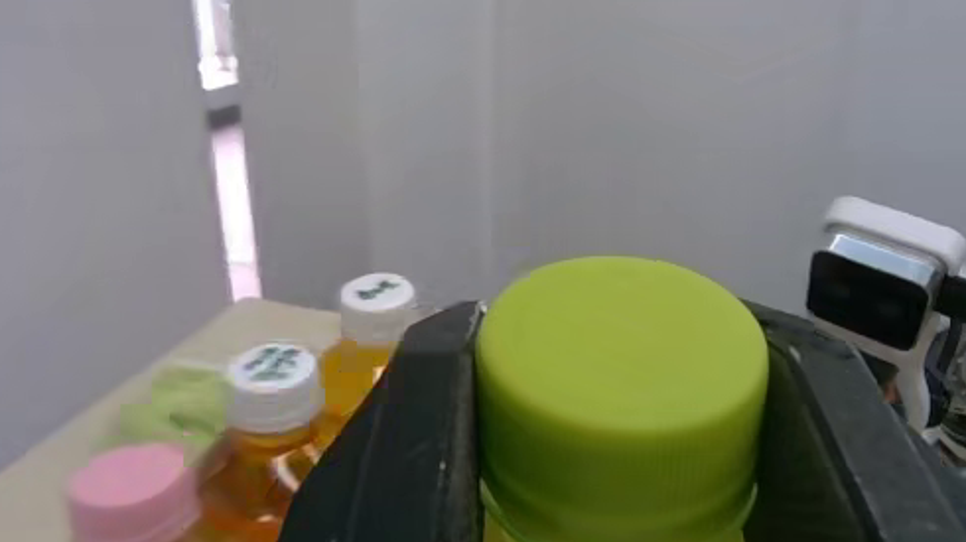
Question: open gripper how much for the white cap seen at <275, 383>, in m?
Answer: approximately 0.026 metres

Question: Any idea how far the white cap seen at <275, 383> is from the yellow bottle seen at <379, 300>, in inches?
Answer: approximately 2.3 inches

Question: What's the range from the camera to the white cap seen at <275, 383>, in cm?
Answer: approximately 24.8 centimetres

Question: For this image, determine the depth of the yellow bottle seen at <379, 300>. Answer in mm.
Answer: approximately 295 millimetres

